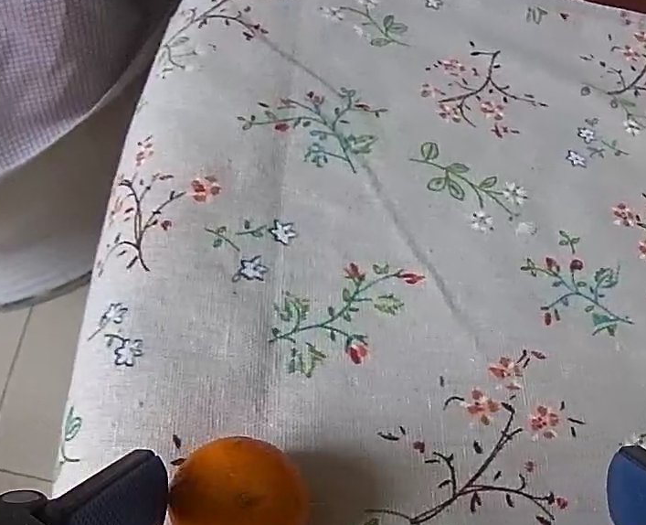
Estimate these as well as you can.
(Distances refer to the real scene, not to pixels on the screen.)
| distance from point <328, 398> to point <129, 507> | 8.3 centimetres |
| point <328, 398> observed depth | 19.2 centimetres |
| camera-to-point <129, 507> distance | 11.9 centimetres |
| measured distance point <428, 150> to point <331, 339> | 9.3 centimetres |
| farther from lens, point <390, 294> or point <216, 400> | Point <390, 294> |
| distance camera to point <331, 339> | 20.4 centimetres |
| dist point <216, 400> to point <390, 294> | 6.6 centimetres |
